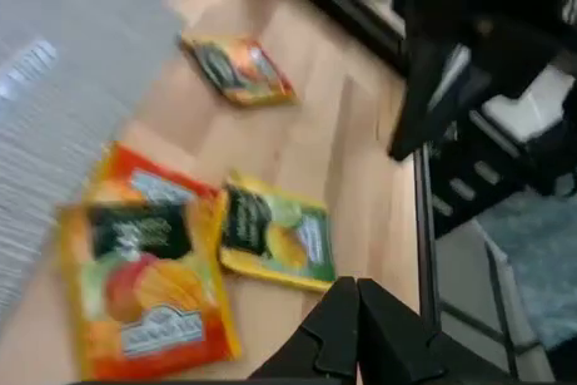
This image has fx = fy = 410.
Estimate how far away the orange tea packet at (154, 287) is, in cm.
16.4
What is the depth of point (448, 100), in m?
0.188
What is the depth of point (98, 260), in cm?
16.3
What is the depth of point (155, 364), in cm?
16.0
